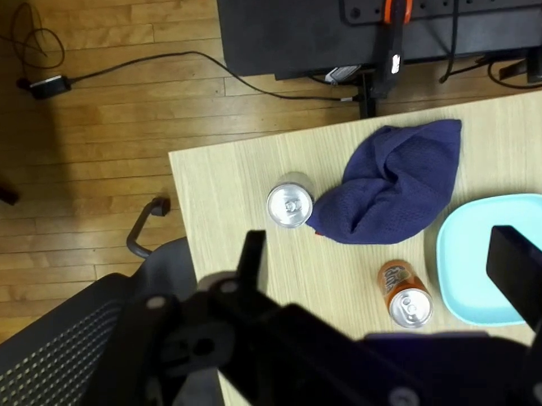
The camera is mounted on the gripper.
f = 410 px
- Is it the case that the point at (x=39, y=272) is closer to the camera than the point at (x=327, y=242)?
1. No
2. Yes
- 1. No
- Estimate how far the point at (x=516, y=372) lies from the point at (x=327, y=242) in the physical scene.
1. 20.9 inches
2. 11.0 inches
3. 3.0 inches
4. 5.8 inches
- 1. 20.9 inches
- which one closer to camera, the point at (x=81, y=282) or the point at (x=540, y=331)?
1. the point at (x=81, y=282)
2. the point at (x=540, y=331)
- 2. the point at (x=540, y=331)
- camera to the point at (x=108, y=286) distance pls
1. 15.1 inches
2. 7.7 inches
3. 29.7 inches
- 3. 29.7 inches
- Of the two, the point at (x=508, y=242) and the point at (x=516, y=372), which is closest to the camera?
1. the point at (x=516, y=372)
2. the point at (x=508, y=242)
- 1. the point at (x=516, y=372)
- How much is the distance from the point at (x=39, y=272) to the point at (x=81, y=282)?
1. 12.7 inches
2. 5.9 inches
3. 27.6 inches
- 2. 5.9 inches
